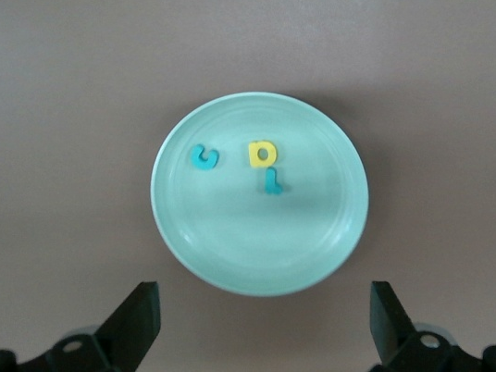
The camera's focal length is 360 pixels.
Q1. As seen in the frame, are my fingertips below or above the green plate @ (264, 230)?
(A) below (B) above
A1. A

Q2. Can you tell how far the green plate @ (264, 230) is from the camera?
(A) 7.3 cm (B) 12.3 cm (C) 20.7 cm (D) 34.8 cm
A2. D

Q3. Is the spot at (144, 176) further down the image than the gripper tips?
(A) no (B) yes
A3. A

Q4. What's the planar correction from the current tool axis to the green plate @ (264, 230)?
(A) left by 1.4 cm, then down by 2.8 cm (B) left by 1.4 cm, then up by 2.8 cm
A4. A

